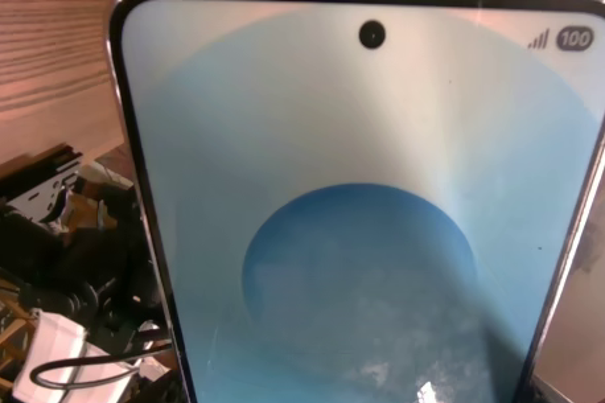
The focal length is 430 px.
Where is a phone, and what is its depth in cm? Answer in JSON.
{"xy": [370, 138], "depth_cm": 6.5}
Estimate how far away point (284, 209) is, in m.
0.070
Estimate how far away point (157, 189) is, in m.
0.069
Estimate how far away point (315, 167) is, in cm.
6.7
